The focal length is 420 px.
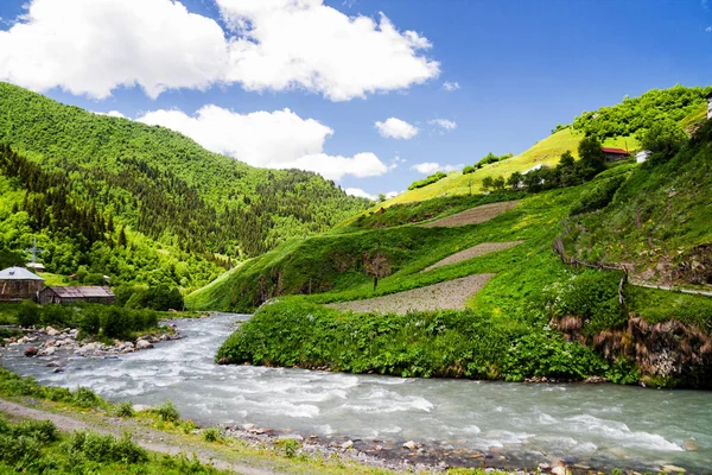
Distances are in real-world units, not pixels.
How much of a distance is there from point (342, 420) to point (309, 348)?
13.7 meters

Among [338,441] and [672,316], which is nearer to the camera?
[338,441]

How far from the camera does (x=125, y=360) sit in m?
37.3

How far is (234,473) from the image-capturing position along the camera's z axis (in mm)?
11523

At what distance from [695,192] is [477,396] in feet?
81.5

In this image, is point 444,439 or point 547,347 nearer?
point 444,439

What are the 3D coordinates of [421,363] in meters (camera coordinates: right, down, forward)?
(4.30, 8.26, 27.14)

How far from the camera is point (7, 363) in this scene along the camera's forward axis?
34.7 metres

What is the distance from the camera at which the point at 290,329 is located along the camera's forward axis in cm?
3444

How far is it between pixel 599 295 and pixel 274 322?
24.4 metres

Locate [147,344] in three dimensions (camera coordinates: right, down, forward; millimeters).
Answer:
(-23125, 11925, 46125)

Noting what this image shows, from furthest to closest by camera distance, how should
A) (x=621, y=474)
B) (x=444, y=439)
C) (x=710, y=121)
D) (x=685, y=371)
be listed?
(x=710, y=121)
(x=685, y=371)
(x=444, y=439)
(x=621, y=474)

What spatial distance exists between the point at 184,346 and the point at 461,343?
33292mm

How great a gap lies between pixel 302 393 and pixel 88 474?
1392 cm

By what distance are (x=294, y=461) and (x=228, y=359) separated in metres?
23.5

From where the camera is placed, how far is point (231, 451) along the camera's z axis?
1384 centimetres

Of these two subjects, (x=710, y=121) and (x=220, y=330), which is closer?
(x=710, y=121)

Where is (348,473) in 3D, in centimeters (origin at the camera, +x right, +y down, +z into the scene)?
(-23, 688, 1214)

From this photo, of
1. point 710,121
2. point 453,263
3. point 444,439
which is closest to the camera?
point 444,439

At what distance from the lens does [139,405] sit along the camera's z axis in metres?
21.7

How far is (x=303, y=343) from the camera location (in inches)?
1292

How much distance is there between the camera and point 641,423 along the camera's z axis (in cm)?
1667

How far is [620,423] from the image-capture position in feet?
55.0
